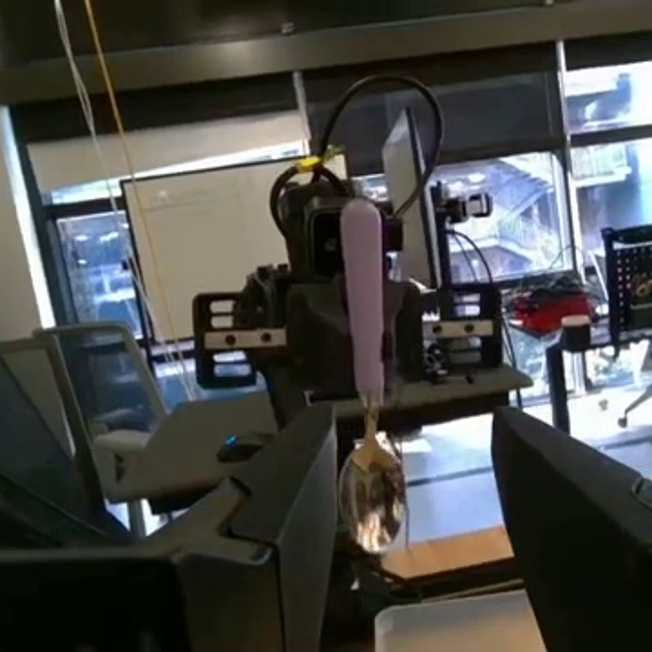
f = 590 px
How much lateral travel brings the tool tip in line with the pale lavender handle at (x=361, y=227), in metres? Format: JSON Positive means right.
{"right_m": -0.018}
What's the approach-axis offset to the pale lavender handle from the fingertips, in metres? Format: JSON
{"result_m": 0.167}
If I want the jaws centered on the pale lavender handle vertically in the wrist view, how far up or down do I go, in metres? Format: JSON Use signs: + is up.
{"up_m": 0.004}
